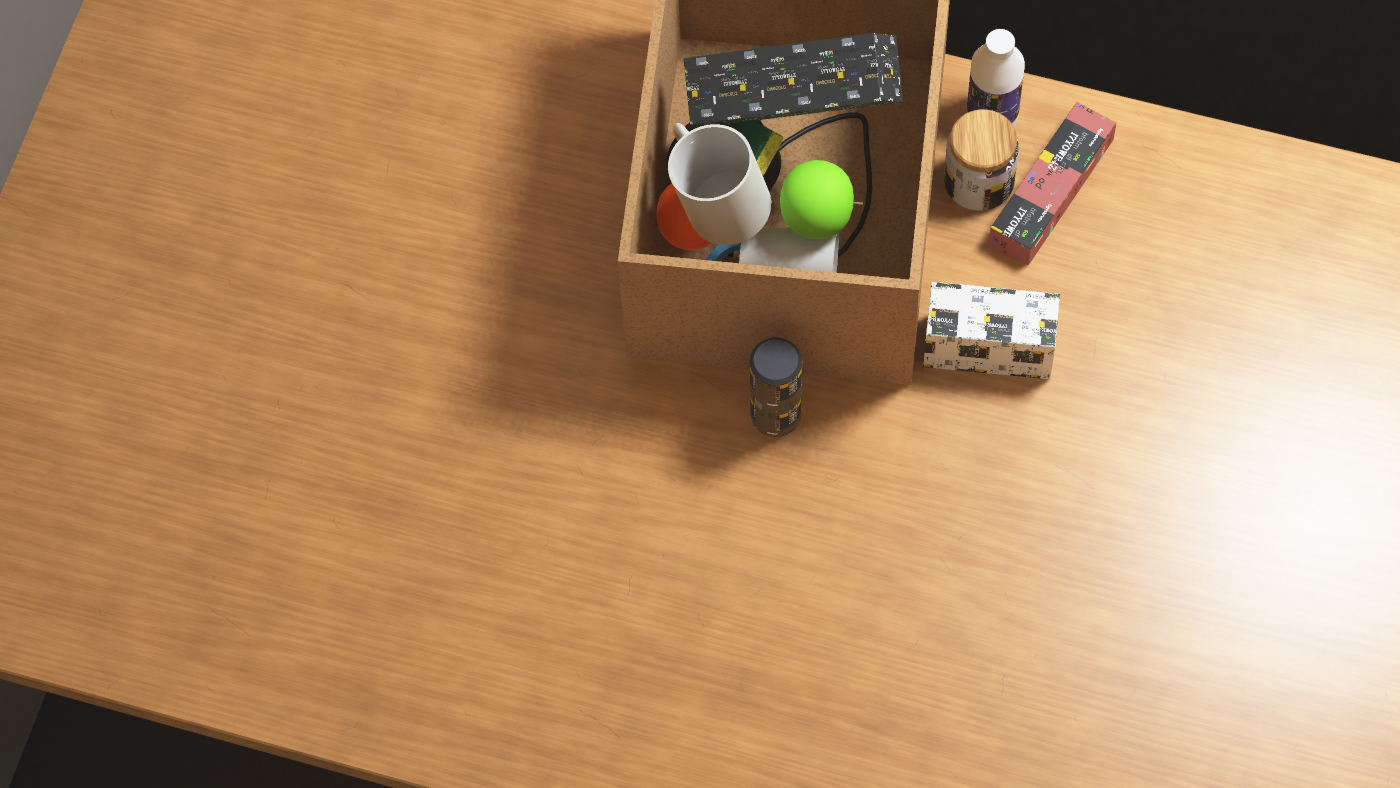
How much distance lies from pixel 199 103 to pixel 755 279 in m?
0.72

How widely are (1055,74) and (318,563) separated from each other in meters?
1.25

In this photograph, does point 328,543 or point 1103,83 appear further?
point 1103,83

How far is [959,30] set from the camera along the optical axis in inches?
168.36

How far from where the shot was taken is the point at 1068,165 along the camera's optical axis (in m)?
3.69

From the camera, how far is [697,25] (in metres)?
3.78

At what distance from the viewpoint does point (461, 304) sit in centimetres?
367.7

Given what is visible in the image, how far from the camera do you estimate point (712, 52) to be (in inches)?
149.55

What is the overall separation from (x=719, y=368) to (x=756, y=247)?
143 mm

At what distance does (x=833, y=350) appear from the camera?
11.725 ft

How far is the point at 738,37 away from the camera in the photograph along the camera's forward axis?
3.79m

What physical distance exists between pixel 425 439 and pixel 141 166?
0.46m

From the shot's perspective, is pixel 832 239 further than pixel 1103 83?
No

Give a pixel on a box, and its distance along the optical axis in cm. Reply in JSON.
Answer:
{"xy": [991, 330], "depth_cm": 356.4}

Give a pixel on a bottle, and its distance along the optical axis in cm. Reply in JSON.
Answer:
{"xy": [997, 76], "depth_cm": 364.6}

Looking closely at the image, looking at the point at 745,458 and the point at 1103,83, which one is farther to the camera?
the point at 1103,83

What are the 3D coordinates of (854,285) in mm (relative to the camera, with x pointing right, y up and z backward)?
(153, 107, -3435)

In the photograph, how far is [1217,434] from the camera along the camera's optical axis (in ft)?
11.79

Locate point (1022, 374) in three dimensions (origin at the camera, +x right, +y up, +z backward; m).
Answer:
(0.336, 0.020, -3.622)
